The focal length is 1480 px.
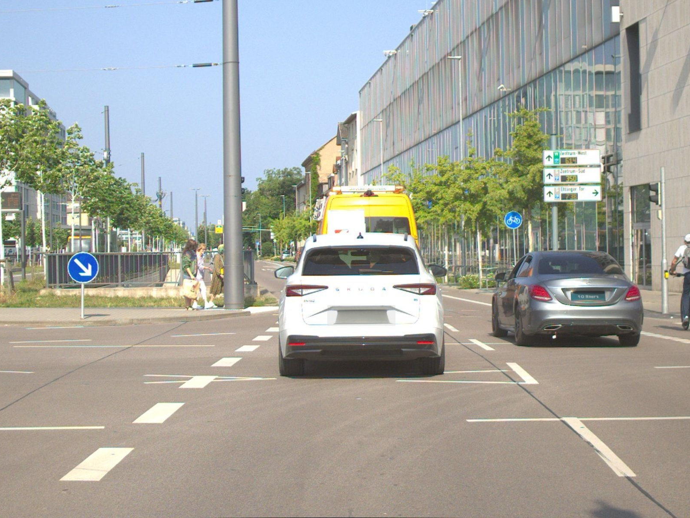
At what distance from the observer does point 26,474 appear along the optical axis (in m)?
9.51

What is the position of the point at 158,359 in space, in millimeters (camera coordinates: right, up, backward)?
(-2421, -1293, -19111)

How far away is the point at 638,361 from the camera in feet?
60.4

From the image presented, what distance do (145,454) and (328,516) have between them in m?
2.65

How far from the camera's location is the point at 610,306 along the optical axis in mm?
20570

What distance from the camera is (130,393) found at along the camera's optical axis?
47.6 feet

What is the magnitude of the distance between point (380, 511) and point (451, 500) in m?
0.58

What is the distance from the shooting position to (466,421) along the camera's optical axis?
12.2 meters

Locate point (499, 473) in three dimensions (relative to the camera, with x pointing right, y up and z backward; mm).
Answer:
(1005, -1391, -9659)

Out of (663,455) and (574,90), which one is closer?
(663,455)

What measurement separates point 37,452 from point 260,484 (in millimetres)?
2159

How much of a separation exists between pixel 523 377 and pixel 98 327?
13.1 meters

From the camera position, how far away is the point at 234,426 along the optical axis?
11.9 metres

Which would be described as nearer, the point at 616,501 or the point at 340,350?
the point at 616,501

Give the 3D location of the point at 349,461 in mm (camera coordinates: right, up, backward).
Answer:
(33, -1384, -10199)

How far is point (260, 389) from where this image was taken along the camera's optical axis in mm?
15021

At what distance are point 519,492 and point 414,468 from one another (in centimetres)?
103

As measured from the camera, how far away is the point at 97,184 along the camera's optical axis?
200 feet

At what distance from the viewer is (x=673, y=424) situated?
12.0 metres

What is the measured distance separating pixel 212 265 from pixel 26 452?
2376cm

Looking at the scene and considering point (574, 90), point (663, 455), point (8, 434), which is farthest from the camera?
point (574, 90)

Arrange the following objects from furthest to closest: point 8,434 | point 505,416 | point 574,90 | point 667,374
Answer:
point 574,90
point 667,374
point 505,416
point 8,434

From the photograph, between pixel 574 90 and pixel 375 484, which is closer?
pixel 375 484
